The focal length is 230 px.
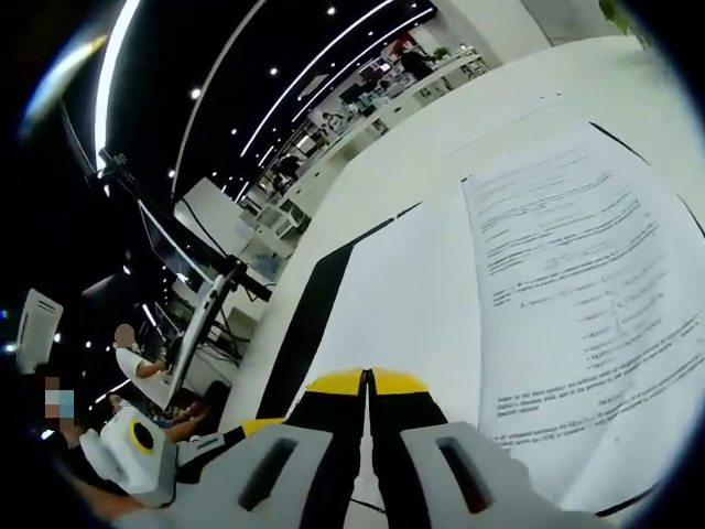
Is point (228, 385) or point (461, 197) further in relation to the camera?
point (228, 385)

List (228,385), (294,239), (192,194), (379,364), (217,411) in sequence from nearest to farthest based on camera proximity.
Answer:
1. (379,364)
2. (217,411)
3. (228,385)
4. (294,239)
5. (192,194)

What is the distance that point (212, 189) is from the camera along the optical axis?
395.0cm

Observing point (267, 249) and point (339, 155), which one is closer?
point (339, 155)

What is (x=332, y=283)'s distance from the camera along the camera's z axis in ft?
1.087

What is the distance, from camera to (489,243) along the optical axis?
0.156 metres

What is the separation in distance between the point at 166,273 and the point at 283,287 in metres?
5.873

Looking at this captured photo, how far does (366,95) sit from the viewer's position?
4175 mm

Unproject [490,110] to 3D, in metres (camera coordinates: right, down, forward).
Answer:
(0.242, -0.301, 0.311)

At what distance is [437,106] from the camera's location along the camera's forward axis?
0.593 metres

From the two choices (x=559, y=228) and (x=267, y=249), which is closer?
(x=559, y=228)

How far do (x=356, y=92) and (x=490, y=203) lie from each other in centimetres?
572.7

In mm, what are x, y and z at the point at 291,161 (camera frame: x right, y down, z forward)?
(-1475, -2280, 4325)

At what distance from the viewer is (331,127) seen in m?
4.925

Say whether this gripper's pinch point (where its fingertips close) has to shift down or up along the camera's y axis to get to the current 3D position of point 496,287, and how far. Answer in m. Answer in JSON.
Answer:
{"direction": "up", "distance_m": 0.051}

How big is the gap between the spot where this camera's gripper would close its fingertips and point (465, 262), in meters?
0.108

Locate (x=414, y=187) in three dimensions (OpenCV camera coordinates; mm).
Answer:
(80, -125, 331)

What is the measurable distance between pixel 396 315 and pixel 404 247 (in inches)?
3.30

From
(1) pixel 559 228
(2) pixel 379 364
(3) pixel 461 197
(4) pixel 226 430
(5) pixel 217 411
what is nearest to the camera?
(1) pixel 559 228

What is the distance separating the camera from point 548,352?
8.3 cm

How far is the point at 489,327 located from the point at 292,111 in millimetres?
6446

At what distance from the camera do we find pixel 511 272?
127mm

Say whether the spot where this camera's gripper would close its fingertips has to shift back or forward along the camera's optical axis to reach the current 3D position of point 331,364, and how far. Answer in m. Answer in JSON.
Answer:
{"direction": "forward", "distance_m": 0.090}

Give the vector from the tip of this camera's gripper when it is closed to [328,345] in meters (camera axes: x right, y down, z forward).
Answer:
(-0.040, 0.018, 0.114)

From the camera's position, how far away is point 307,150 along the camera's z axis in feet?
17.165

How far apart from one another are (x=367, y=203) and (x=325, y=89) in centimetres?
635.8

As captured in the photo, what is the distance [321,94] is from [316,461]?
670.1 cm
